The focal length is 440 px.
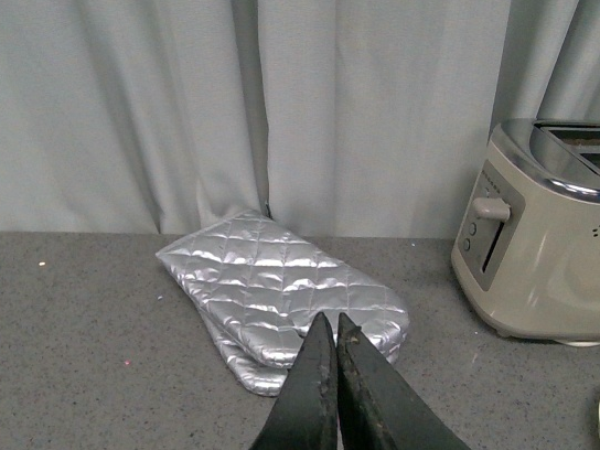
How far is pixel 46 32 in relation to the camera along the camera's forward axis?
0.454 metres

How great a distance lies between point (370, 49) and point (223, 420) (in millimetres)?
404

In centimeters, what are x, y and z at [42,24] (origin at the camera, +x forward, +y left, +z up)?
(45.0, 26.5, 20.6)

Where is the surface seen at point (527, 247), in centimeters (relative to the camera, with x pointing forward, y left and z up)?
(40.2, -20.5, -2.1)

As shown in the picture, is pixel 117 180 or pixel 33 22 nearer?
pixel 33 22

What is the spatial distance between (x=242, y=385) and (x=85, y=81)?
368mm

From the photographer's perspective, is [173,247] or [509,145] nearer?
[509,145]

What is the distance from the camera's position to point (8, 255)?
0.543 meters

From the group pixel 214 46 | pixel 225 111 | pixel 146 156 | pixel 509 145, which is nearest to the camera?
pixel 509 145

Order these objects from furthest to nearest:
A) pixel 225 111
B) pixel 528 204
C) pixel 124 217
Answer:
pixel 124 217, pixel 225 111, pixel 528 204

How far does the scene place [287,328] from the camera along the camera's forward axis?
413mm

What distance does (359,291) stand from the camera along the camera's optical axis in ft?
1.473

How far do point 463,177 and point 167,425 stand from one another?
44.2cm

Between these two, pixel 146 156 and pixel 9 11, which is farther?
pixel 146 156

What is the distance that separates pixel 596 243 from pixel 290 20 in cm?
34.4

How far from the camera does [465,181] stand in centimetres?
56.7

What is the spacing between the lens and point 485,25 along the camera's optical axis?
18.23 inches

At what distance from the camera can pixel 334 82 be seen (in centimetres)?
48.9

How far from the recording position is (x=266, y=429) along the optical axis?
6.4 centimetres

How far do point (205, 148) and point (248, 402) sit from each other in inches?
11.67

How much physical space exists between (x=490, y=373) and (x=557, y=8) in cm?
37.0

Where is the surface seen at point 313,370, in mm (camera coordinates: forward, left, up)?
(77, -2, -26)

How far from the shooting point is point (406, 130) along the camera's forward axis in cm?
53.7
